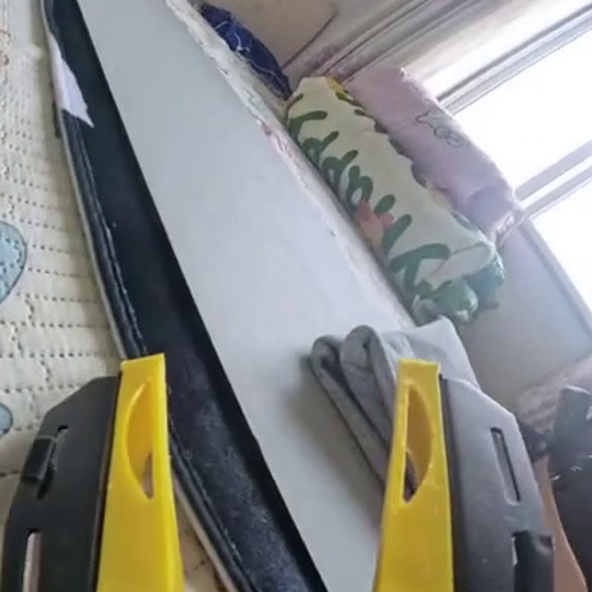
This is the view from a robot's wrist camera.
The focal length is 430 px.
Measured from the camera, the surface at [336, 222] is 1.08 m away.
Measured from the camera, the surface at [231, 246] is 0.36 m away.
Measured from the camera, the surface at [37, 342] is 0.16 m away.
